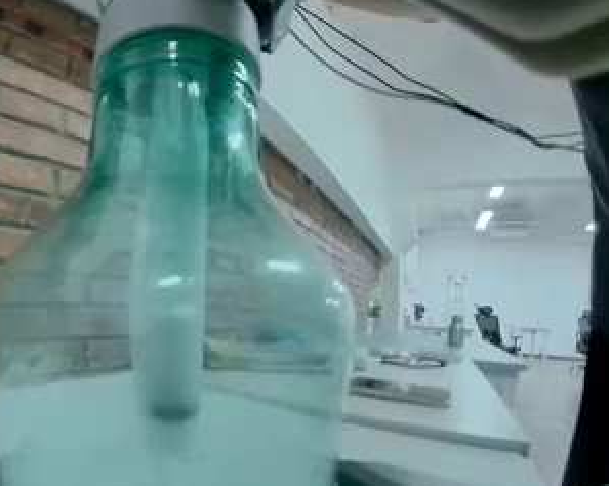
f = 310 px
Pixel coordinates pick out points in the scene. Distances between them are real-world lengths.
how far apart the spot at <433, 413> and the spot at <339, 97> Answer: Close to 143.3 cm.
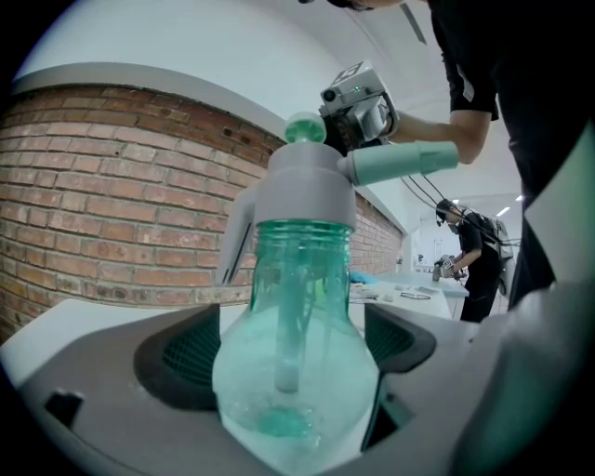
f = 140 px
how far apart the spot at <222, 121> and the spot at <424, 256> Answer: Close to 549.0 cm.
